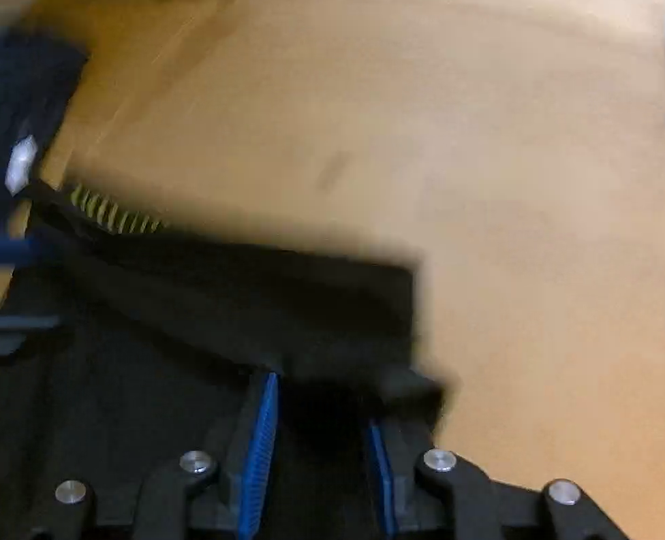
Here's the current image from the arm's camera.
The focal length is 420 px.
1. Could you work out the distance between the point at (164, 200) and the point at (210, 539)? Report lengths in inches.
7.2 in
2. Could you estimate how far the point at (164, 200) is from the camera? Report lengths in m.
0.207 m
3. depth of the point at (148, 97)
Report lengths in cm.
25.5 cm
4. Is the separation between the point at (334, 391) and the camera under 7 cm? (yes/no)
no
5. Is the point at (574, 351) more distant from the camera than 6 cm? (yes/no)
yes
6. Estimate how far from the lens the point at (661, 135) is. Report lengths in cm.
17.7 cm
